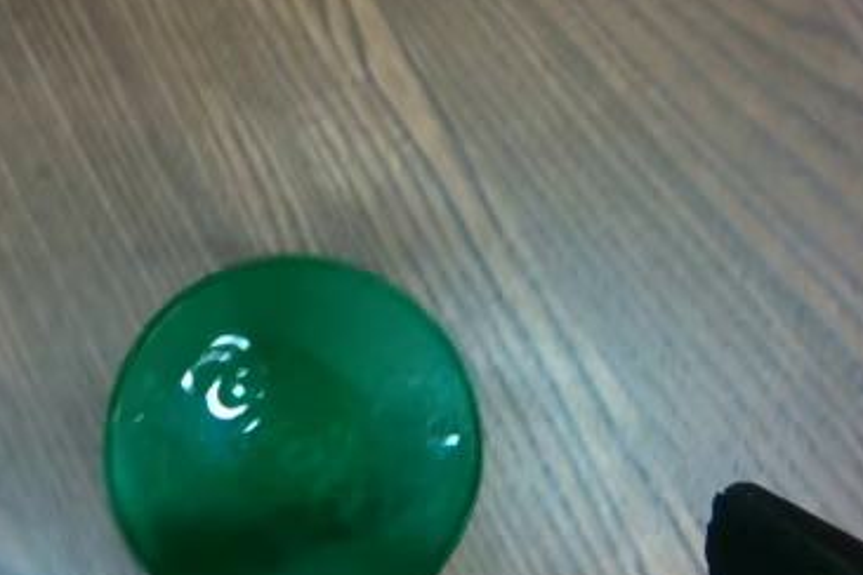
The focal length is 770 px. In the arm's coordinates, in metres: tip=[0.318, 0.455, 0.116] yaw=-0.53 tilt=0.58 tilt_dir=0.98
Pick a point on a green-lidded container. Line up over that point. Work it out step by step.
Green-lidded container: at (295, 430)
Where the gripper would land: (335, 475)
Error right in the image ≈ -0.007 m
Error up in the image ≈ 0.008 m
Image right, in the arm's axes = (cos(yaw), sin(yaw)) = (cos(-0.53), sin(-0.53)) = (0.863, -0.506)
Image up, in the arm's axes = (-sin(yaw), cos(yaw)) = (0.506, 0.863)
Move = error right * image right + error up * image up = -0.007 * (0.863, -0.506) + 0.008 * (0.506, 0.863) = (-0.002, 0.010) m
Target = tip + move = (0.318, 0.455) + (-0.002, 0.010) = (0.316, 0.465) m
Distance to move = sqrt((-0.002)^2 + 0.010^2) = 0.010 m
Lined up already (within 0.02 m)? 0.010 < 0.02, so yes
